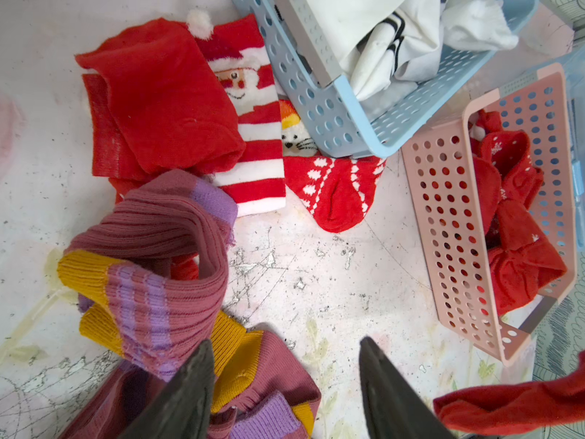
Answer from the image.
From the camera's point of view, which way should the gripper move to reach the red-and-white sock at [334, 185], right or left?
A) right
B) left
A
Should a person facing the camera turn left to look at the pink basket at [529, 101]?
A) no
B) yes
B
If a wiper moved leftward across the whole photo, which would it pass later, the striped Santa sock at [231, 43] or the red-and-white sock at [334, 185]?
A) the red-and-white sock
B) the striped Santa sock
B
